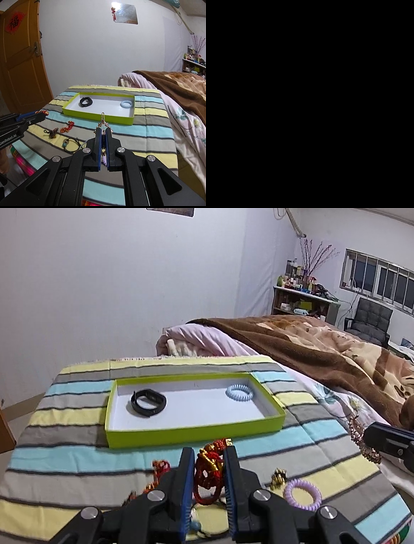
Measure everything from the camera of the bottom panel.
the spot at pixel (142, 464) depth estimate ... 265mm.
the spot at pixel (40, 457) depth from viewpoint ... 235mm.
camera-to-lime-green tray at pixel (196, 433) distance ... 302mm.
the spot at pixel (110, 515)–the lime-green tray at pixel (196, 433) distance ... 244mm.
the spot at pixel (110, 515) z-depth ... 61mm.
closer to viewer the spot at pixel (87, 487) vs the spot at pixel (45, 536) ... The spot at pixel (45, 536).
the spot at pixel (98, 237) z distance from camera ... 982mm.
the spot at pixel (240, 474) camera range ... 86mm.
